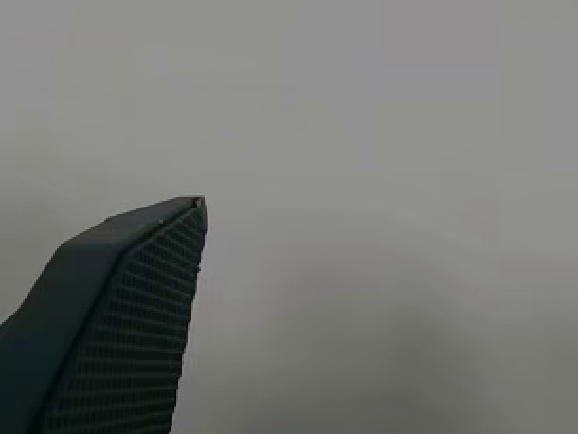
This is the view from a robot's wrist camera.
Operator: Need to know if the surface at (110, 254) is further from the camera than the surface at (188, 262). True or false?
Robot: false
